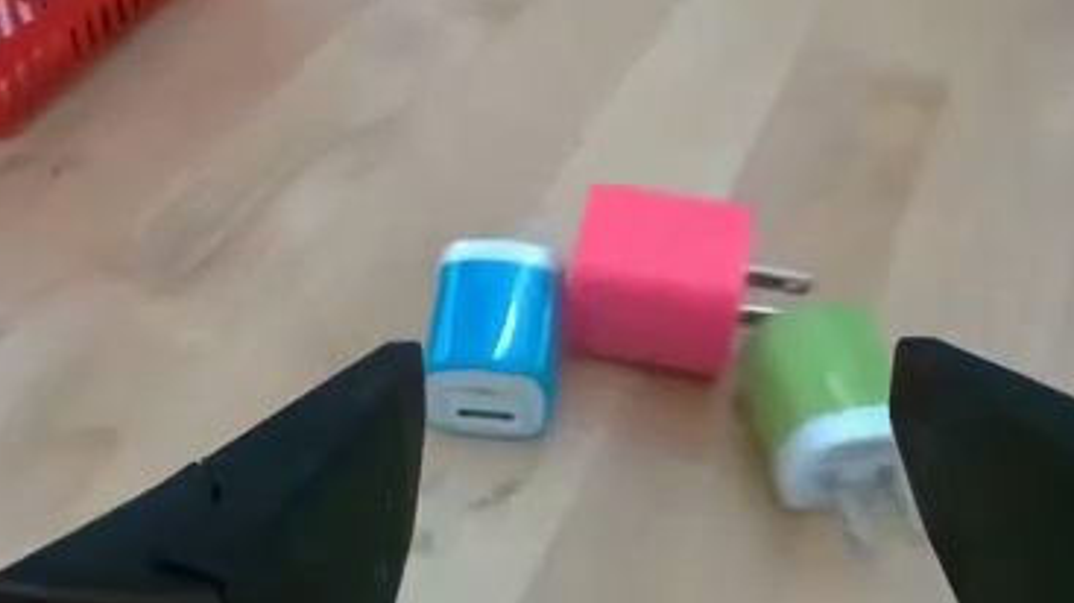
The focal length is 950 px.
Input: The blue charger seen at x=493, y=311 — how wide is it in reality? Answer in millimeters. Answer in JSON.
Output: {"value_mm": 27}
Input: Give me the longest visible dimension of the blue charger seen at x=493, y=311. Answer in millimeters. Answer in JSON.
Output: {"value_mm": 43}
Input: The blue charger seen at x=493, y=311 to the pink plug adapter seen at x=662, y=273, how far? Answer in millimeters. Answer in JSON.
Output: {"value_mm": 41}
